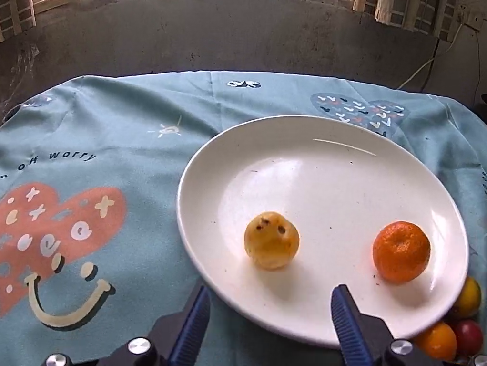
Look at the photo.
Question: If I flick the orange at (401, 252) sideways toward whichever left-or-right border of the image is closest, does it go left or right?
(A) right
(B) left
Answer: A

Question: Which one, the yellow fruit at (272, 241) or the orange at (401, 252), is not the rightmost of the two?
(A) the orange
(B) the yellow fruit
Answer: B

